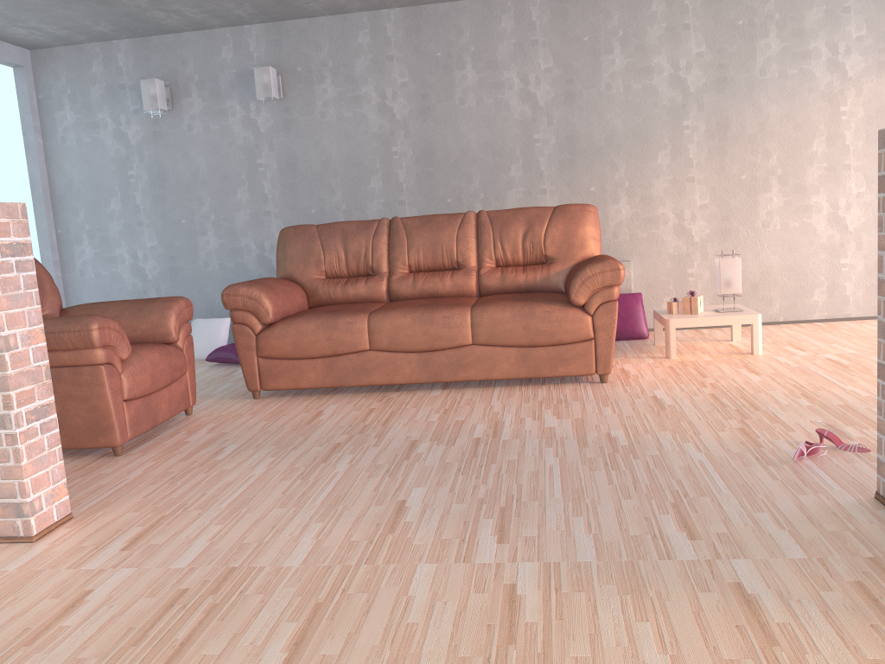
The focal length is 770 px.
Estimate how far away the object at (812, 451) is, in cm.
263.6
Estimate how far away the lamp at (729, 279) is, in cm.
468.8
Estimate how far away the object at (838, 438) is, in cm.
272.3
